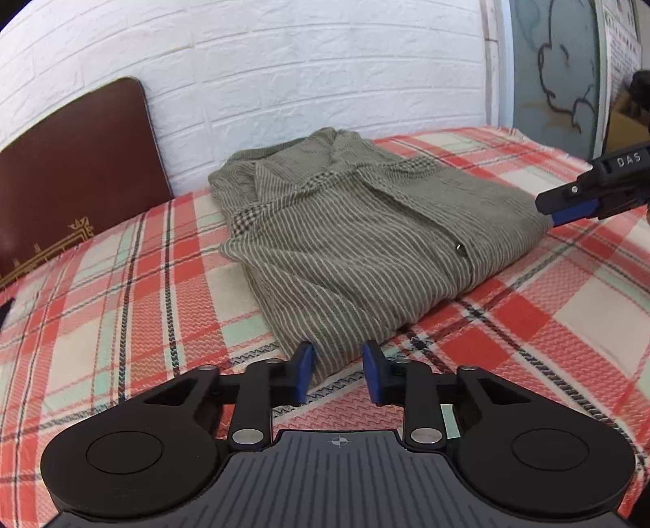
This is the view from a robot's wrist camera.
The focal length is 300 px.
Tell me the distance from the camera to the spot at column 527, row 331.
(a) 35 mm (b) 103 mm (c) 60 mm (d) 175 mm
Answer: (d)
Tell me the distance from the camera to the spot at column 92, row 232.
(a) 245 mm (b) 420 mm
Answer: (b)
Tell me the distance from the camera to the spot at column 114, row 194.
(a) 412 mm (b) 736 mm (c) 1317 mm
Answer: (a)
